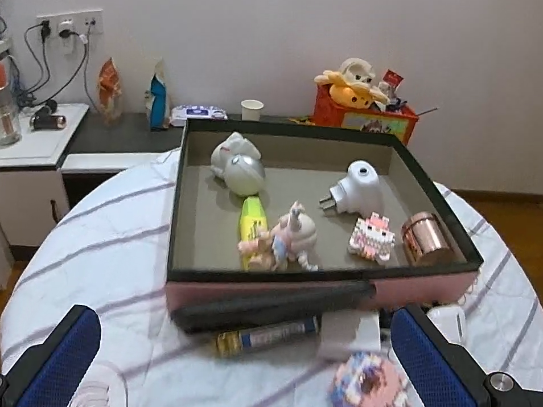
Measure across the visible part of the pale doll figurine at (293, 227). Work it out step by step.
Real span: about 5.0 cm
Edges: (293, 203), (294, 260)
Span in the image = sqrt((294 - 293)^2 + (260 - 203)^2) = 57 px
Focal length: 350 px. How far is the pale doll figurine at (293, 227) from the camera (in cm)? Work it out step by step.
Distance from the camera = focal length * real span / span in the image = 350 * 5.0 / 57 = 30.7 cm
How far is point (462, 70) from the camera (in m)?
1.208
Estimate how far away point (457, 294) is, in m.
0.285
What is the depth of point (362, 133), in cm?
43.0
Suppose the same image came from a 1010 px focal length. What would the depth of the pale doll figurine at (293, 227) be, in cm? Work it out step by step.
Distance from the camera = focal length * real span / span in the image = 1010 * 5.0 / 57 = 88.6 cm
